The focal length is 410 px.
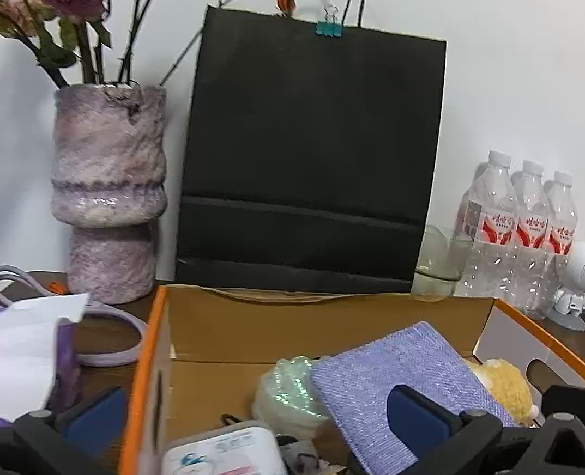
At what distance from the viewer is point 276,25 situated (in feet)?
1.25

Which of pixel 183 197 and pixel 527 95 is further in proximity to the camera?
pixel 527 95

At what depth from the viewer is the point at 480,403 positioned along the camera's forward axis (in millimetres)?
220

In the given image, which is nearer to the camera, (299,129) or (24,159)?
(299,129)

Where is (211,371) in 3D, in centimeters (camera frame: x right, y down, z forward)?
(-6.8, 11.3, 32.8)

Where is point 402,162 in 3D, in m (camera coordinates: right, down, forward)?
(0.114, -0.080, 0.408)

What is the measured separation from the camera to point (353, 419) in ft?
0.71

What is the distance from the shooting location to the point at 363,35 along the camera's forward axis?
15.34 inches

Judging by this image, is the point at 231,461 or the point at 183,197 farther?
the point at 183,197

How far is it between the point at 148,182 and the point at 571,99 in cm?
63.4

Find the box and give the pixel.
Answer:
(174,337)

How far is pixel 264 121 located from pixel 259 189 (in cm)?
6.9

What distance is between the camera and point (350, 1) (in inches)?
18.36

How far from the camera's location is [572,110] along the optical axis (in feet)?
1.71

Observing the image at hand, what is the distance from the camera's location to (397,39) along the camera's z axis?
1.257 ft

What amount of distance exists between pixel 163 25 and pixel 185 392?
0.43m

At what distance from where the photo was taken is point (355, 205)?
419 mm

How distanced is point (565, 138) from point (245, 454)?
643mm
